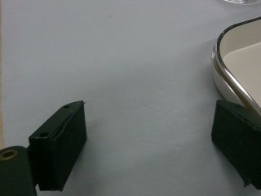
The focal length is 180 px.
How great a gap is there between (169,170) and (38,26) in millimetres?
167

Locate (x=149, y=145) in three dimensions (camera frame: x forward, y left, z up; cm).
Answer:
(10.9, -1.2, -3.0)

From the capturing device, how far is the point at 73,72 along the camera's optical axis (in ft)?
0.46

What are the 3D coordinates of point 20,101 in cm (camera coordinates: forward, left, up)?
(12.8, 7.8, -0.2)

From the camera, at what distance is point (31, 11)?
178 mm

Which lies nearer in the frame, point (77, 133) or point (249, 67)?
point (77, 133)

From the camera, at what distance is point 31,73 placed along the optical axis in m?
0.14

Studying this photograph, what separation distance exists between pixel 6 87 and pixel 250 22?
0.595 ft

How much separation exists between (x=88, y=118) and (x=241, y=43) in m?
0.13

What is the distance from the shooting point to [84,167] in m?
0.10

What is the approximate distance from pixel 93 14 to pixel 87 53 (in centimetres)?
5.0

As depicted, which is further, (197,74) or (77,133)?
(197,74)

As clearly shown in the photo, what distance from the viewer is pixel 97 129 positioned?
11.6 centimetres

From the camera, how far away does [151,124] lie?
0.380 ft

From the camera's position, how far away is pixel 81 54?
0.484ft

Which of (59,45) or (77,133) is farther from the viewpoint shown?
(59,45)

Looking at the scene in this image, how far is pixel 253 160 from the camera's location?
6.4cm

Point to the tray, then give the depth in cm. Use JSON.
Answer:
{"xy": [223, 77], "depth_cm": 10.5}
